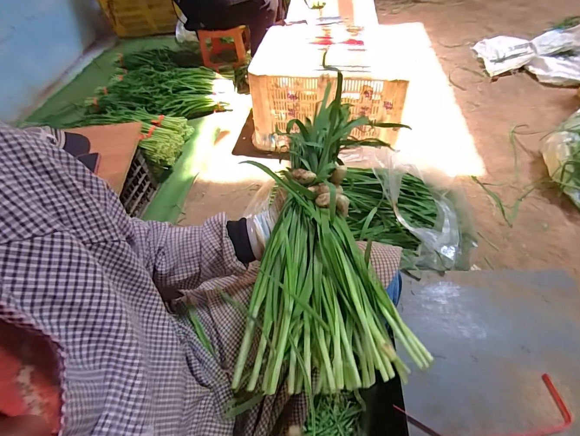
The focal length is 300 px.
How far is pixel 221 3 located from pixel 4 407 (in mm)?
1402

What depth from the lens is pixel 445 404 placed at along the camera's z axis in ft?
1.625

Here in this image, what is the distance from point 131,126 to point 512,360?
1.126 m

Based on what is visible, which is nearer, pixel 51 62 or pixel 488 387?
pixel 488 387

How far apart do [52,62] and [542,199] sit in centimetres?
212.5

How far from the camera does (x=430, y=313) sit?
0.577 meters

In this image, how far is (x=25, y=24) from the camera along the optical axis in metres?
1.289

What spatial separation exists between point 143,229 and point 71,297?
0.177 m

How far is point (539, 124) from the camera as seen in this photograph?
116.1 centimetres

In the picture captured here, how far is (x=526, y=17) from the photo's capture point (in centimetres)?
144.1

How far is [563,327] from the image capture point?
0.519 metres

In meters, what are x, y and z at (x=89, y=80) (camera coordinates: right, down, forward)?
(-0.964, -0.661, 1.427)

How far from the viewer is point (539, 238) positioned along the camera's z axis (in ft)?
3.034

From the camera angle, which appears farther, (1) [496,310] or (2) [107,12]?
(2) [107,12]

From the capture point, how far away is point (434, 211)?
2.335 ft

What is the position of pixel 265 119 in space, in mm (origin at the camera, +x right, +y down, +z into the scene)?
(-95, -389, 1175)

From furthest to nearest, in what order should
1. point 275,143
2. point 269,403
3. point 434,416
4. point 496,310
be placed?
point 275,143
point 496,310
point 434,416
point 269,403

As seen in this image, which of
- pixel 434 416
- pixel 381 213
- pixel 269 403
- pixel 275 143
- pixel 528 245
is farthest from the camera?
pixel 275 143

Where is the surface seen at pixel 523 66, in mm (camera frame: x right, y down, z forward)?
(1024, -665, 1299)

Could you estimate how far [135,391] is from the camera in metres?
0.242

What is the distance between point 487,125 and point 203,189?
1.184 m

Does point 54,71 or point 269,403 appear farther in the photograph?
point 54,71

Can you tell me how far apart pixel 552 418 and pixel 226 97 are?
1.458m
